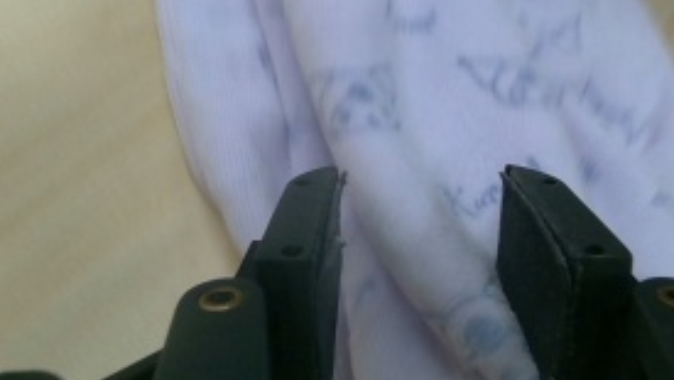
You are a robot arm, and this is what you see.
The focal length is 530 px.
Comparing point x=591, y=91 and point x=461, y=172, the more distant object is point x=591, y=91.
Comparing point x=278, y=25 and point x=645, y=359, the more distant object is point x=278, y=25.
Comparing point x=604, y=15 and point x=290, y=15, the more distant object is point x=604, y=15.
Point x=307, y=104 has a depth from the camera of 5.9 inches.
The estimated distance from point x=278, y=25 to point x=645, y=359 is 5.4 inches.
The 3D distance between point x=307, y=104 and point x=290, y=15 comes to 1.1 inches.
